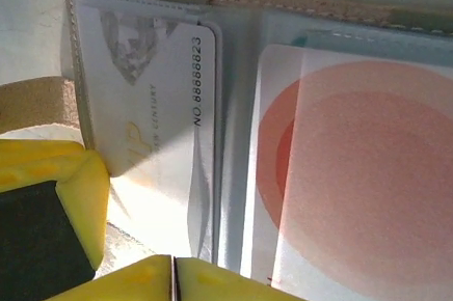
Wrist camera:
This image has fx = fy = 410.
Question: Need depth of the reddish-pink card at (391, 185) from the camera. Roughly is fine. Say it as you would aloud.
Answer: ninety-three millimetres

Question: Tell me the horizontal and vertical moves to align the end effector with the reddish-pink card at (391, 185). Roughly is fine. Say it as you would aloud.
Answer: right: fifty millimetres / up: nineteen millimetres

